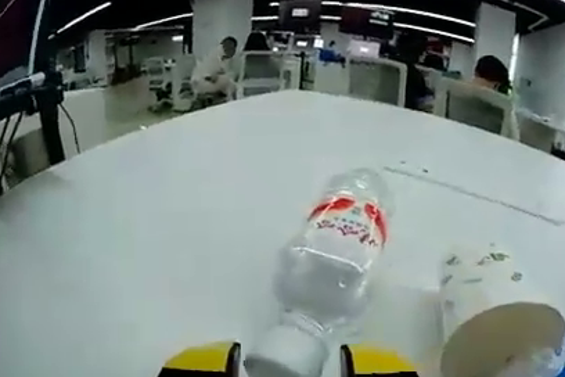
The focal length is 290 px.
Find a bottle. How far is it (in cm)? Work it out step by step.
Position in the image: (326, 262)
Edges: (278, 265), (367, 295)
Size in pixels = sqrt((367 - 278)^2 + (295 - 265)^2) = 94 px
Physical size ≈ 4.7 cm
Depth = focal length * physical size / size in pixels = 290 * 4.7 / 94 = 14.5 cm
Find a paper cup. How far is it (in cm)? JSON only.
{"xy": [499, 318], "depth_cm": 9.0}
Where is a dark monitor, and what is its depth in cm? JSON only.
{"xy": [298, 15], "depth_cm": 288.7}
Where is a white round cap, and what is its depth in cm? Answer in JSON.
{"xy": [287, 362], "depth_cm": 9.8}
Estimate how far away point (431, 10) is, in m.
4.157
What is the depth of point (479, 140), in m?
0.600
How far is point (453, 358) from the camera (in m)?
0.103
